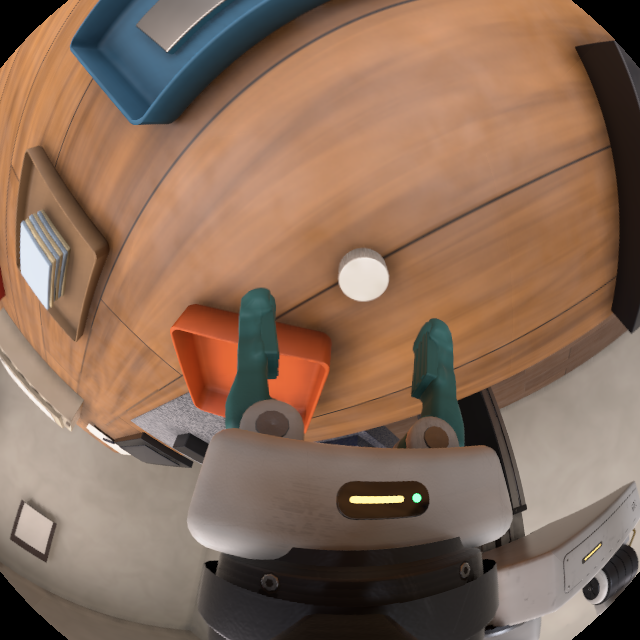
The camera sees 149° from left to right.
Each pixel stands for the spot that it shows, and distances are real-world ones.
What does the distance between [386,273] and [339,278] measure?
29 mm

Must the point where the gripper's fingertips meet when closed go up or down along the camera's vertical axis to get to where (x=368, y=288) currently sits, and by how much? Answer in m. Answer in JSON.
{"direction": "up", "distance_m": 0.020}

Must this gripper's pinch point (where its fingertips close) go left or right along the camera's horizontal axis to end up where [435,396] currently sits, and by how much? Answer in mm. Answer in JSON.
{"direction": "right", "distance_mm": 29}

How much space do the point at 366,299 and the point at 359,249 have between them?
3.3 cm

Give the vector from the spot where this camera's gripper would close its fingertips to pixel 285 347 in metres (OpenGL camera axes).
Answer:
(-0.039, -0.020, -0.052)

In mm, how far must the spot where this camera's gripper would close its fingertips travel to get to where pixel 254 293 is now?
48

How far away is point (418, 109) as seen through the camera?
93 millimetres

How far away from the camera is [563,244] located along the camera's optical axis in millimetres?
121

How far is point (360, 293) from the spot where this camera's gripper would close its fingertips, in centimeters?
3.9

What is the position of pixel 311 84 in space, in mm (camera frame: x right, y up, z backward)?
(-5, 130, -91)

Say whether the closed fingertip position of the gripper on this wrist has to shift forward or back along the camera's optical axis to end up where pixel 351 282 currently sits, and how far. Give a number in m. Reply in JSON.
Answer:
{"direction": "forward", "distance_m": 0.029}

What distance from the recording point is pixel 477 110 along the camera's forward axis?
0.084 m

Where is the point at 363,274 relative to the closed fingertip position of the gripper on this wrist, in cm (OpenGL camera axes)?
(1.2, 2.8, -2.4)

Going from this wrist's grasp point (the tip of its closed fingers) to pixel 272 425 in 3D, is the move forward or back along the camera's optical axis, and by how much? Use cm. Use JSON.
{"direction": "back", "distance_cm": 6.0}

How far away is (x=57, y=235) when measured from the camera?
0.469ft

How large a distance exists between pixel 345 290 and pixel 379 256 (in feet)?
0.102

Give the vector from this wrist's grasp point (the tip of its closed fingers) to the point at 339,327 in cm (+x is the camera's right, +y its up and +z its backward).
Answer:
(0.1, -0.6, -7.3)

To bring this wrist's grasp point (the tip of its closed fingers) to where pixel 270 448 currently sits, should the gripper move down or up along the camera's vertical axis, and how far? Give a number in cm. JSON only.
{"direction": "down", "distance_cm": 2.5}

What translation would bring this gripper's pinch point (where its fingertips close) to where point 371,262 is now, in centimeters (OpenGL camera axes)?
(1.6, 3.4, -1.9)

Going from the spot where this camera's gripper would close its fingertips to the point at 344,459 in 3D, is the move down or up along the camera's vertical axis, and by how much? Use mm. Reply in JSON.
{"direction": "down", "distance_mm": 28}
